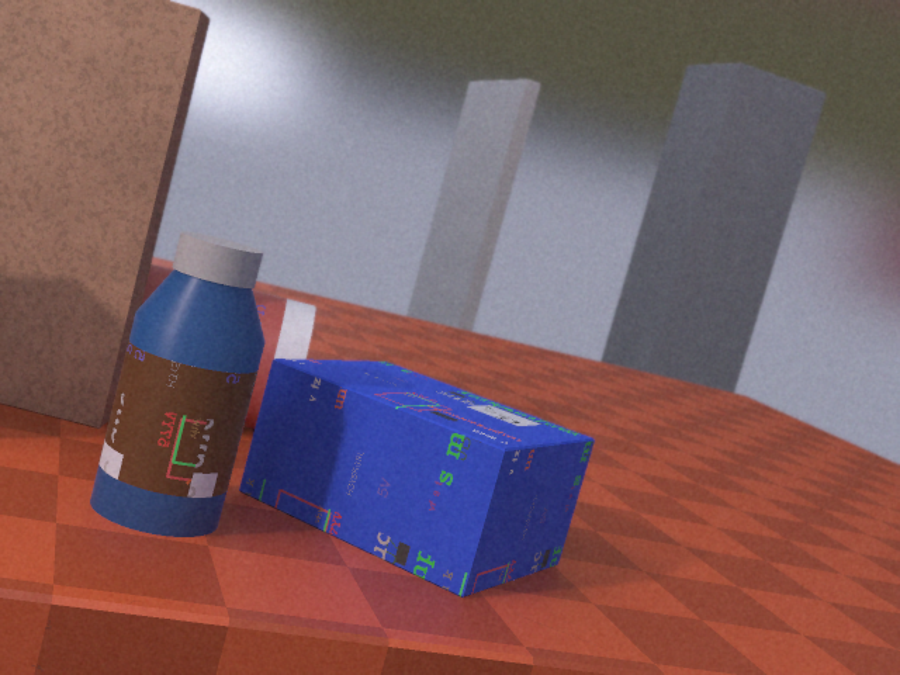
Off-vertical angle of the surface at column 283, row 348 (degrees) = 25°
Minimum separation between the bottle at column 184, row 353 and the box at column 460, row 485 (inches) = 1.3 inches
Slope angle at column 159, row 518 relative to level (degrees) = 90°
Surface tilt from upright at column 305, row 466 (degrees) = 0°
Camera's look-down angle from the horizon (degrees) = 7°
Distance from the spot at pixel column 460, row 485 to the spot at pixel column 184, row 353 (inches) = 4.4 inches
